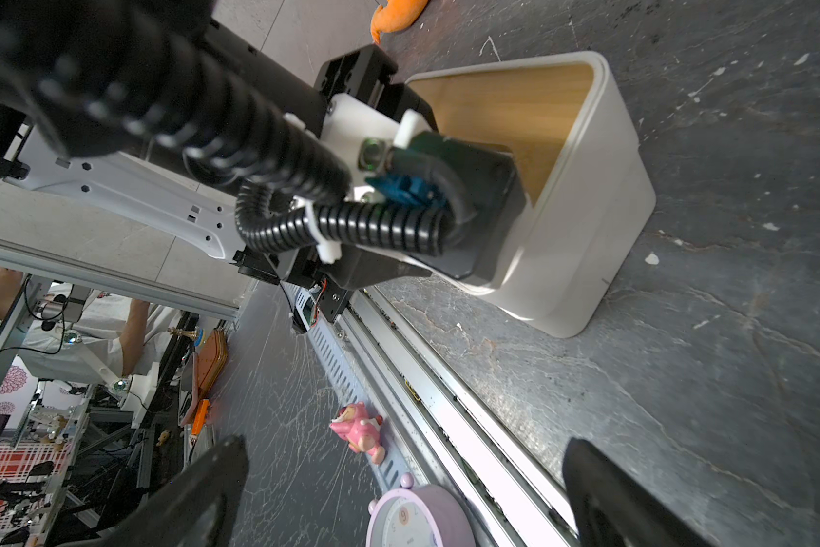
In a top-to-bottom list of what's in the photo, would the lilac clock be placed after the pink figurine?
yes
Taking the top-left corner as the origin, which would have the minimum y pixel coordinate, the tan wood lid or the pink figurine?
the tan wood lid
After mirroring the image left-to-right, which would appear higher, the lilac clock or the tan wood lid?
the tan wood lid
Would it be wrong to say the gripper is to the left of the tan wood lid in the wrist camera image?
no
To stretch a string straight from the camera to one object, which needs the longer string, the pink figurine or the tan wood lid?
the pink figurine
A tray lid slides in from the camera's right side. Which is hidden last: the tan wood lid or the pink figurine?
the pink figurine
